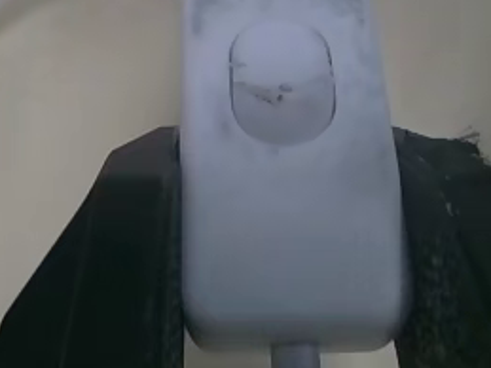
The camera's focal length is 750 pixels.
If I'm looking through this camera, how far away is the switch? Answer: 79 millimetres.
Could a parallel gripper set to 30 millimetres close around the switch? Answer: Yes.
